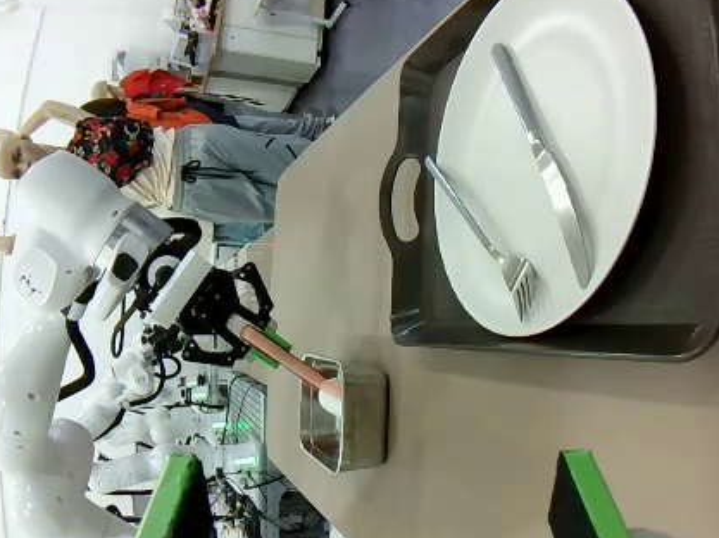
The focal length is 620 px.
How far does the camera sit from pixel (676, 85)? No need to be exact. 0.31 m.
What's the camera's distance to pixel (347, 75)? No need to be exact. 3.69 m.
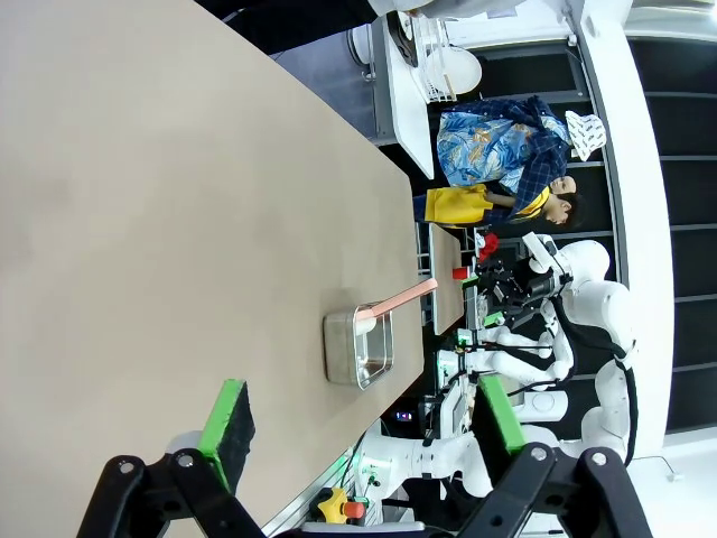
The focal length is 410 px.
How far does the camera sit from pixel (557, 75)? No need to be exact. 4.31 m.
What's the camera's distance to pixel (335, 251)? No need to be exact. 0.66 m.
